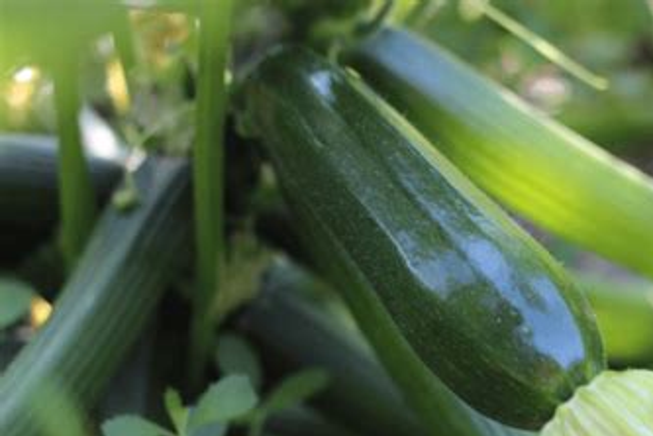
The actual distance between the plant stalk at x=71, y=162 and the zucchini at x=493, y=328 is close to 0.235 m.
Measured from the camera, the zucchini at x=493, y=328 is 0.720 m away.
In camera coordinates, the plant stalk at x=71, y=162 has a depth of 0.866 m.
